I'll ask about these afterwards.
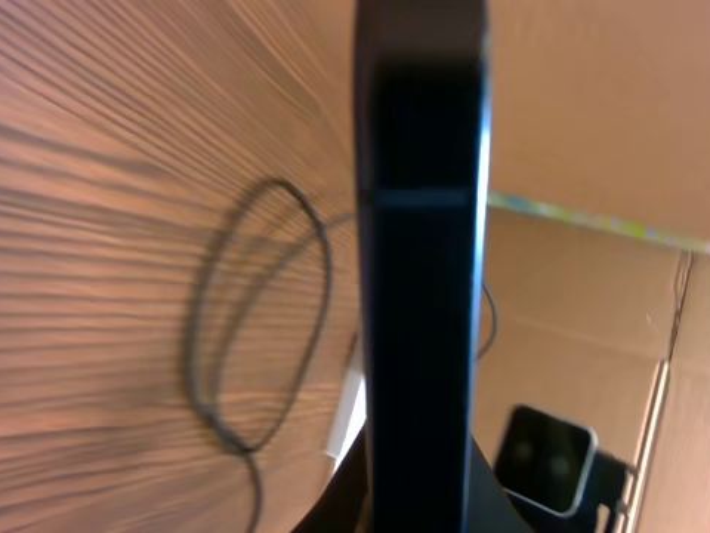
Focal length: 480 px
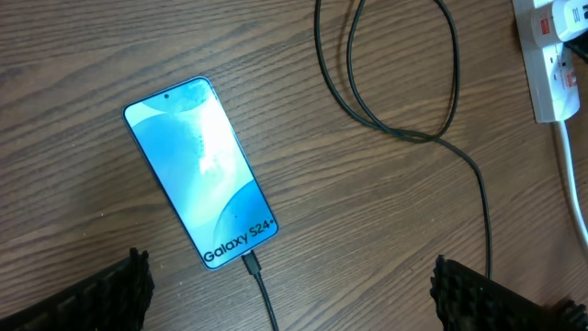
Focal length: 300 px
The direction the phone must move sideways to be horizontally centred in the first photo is left.
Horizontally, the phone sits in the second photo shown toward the left.
